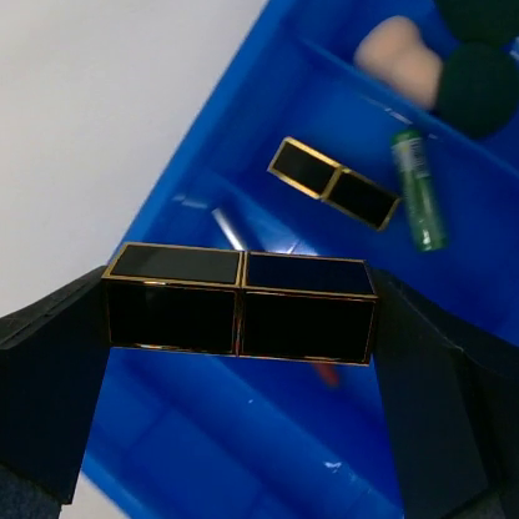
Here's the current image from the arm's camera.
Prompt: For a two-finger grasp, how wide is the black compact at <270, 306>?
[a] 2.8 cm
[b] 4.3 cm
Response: [a] 2.8 cm

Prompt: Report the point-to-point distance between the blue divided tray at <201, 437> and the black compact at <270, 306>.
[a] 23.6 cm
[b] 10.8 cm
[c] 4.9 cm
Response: [a] 23.6 cm

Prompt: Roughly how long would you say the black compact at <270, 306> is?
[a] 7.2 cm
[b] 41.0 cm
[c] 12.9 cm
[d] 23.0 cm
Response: [a] 7.2 cm

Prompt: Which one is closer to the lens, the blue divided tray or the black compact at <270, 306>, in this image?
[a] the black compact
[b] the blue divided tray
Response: [a] the black compact

